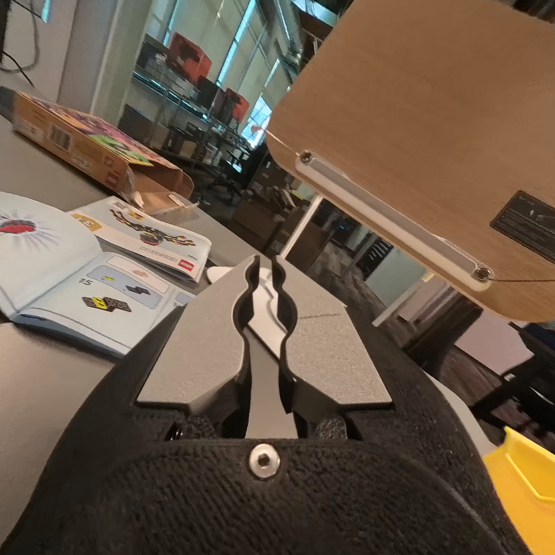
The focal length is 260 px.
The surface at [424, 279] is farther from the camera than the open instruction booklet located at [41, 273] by 0.111 m.
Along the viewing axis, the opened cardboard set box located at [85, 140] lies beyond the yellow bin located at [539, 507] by 0.191 m.
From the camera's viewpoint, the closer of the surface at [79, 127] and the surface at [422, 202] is the surface at [422, 202].
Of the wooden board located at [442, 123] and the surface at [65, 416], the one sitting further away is the wooden board located at [442, 123].
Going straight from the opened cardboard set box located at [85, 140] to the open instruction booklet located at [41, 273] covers 0.239 m.
